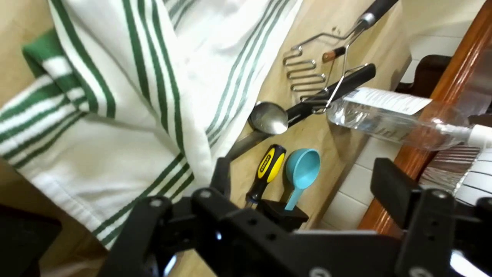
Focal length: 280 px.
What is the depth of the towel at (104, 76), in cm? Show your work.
Physical size ≈ 21.4 cm
Opposite edges: (32, 42), (236, 138)
Size in pixels = √((236 - 32)² + (138 - 42)²) = 225 px
Distance = focal length · physical size / size in pixels = 280 · 21.4 / 225 = 26.6 cm
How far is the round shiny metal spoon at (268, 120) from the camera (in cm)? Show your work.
Physical size ≈ 4.4 cm
Opposite edges: (264, 133), (275, 103)
Size in pixels = √((275 - 264)² + (133 - 103)²) = 32 px
Distance = focal length · physical size / size in pixels = 280 · 4.4 / 32 = 38.5 cm
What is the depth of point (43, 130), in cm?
21.6
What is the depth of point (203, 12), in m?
0.298
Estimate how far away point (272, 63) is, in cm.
38.7
